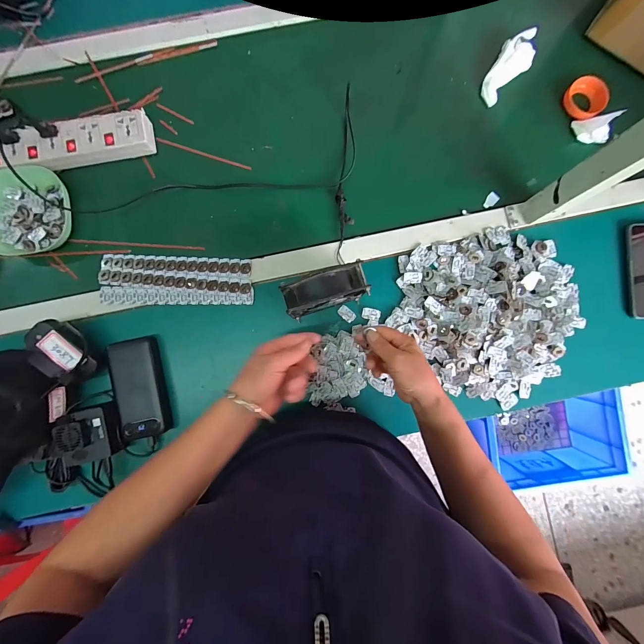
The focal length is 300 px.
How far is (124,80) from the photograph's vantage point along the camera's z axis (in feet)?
1.676

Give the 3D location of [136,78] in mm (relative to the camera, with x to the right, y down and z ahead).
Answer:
(-322, -423, 513)

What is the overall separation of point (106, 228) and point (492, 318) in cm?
65.3

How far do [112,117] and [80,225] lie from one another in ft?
0.596

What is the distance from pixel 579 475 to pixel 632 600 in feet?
3.621

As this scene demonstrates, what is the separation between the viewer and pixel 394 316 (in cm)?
49.4

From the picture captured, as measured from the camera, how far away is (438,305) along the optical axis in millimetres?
478

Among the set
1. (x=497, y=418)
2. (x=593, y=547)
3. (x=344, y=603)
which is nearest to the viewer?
(x=344, y=603)

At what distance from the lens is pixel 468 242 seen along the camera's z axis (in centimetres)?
49.8

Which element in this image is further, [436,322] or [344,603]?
[436,322]

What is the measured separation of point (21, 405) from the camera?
0.405 meters

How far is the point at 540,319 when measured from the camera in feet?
1.578

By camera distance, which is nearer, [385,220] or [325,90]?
[325,90]

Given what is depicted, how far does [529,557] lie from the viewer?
0.954 feet

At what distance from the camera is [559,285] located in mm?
489

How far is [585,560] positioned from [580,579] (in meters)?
0.078

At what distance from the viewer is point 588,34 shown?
511 millimetres

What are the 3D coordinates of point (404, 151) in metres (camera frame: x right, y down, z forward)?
(0.168, -0.345, 0.597)

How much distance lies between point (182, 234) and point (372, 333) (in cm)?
36.0

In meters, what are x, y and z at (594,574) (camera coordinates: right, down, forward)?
(1.076, 0.999, 1.168)

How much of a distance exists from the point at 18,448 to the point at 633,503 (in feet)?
6.383

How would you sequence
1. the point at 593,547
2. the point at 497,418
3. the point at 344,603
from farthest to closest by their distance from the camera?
the point at 593,547, the point at 497,418, the point at 344,603

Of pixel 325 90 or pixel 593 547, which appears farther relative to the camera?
pixel 593 547
